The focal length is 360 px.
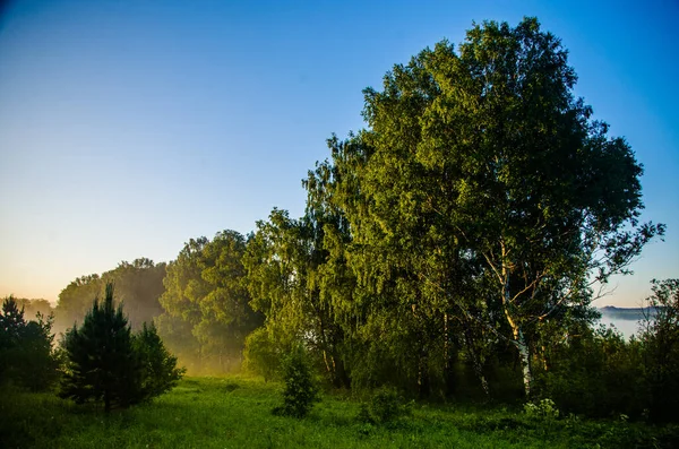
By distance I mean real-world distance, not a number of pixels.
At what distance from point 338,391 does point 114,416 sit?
52.1 feet

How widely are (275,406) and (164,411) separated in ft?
17.5

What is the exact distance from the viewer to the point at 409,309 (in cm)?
2400

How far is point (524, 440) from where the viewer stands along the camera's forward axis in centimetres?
1288

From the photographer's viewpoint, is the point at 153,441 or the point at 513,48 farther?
the point at 513,48

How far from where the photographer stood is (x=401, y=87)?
80.0 feet

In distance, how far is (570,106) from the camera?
2170 cm

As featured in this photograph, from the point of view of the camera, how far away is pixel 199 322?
53.3 metres

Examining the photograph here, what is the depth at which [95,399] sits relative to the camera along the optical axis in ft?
54.4

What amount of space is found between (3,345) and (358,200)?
25.4 m

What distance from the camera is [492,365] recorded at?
2598 centimetres

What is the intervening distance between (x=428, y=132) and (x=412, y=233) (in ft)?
19.4

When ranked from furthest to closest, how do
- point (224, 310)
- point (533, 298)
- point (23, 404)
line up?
point (224, 310) → point (533, 298) → point (23, 404)

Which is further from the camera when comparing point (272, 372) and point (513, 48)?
point (272, 372)

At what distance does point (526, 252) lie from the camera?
19984 millimetres

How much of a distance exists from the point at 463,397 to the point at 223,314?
35431 mm

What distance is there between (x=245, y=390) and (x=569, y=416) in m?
22.2

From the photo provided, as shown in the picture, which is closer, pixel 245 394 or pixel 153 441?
pixel 153 441

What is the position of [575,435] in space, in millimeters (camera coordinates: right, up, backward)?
(8680, -7785, -13141)

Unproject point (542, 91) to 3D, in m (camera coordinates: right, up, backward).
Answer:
(11.20, 7.37, -19.70)

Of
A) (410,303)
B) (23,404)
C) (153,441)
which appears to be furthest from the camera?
(410,303)

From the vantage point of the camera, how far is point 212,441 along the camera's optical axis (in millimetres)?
12203

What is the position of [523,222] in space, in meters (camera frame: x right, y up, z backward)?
(10.34, 0.13, -20.08)
